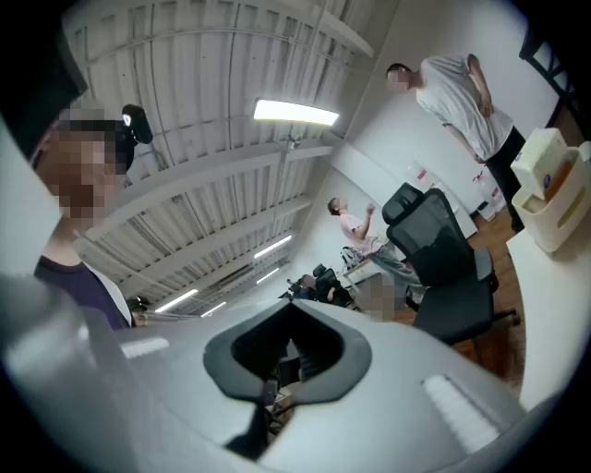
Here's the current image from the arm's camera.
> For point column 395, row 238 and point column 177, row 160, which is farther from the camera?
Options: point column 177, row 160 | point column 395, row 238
point column 177, row 160
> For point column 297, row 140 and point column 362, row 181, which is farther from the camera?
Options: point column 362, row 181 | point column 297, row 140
point column 362, row 181
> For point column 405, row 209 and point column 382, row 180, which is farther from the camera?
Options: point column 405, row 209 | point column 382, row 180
point column 382, row 180
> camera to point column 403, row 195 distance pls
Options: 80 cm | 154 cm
80 cm
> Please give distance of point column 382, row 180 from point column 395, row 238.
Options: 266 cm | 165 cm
165 cm
